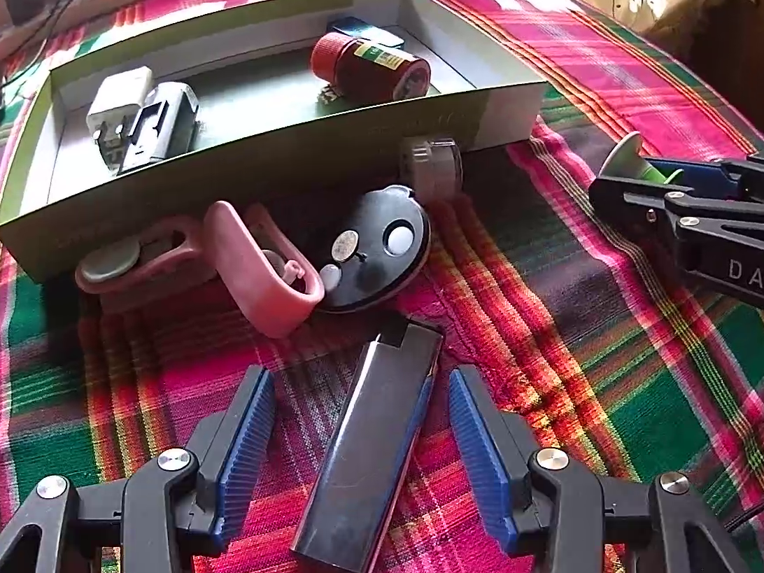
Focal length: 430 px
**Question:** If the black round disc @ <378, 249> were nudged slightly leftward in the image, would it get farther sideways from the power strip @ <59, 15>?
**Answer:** no

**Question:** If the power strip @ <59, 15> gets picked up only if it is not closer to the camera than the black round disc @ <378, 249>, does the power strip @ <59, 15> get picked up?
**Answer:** yes

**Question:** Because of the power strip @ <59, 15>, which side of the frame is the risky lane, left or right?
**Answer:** left

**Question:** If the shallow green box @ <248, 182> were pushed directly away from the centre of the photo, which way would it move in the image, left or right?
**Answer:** left

